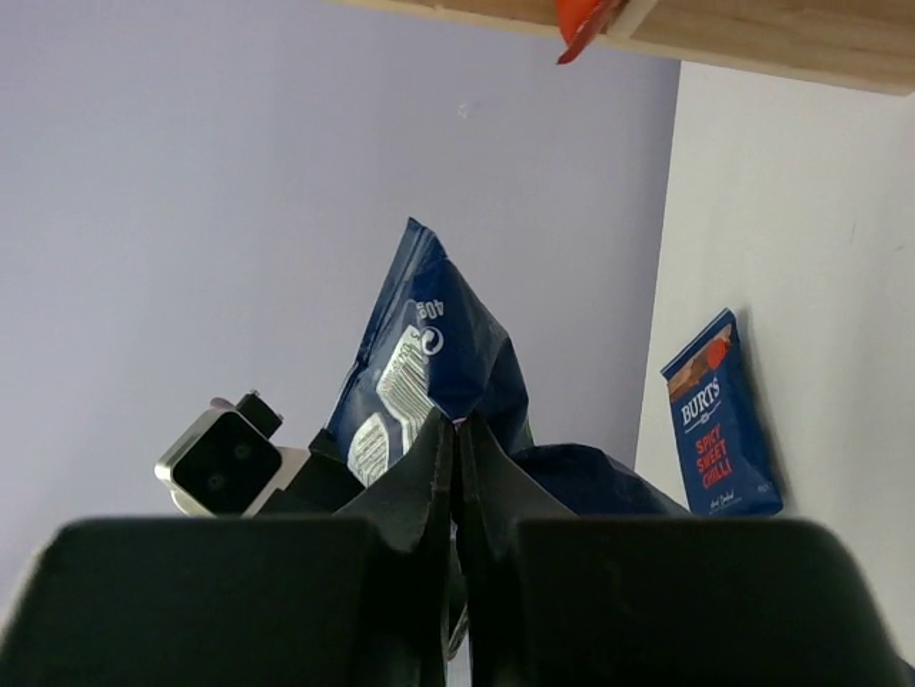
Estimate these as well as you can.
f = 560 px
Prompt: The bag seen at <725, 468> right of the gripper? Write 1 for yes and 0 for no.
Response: 1

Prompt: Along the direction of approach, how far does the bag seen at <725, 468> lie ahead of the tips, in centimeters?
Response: 15.6 centimetres

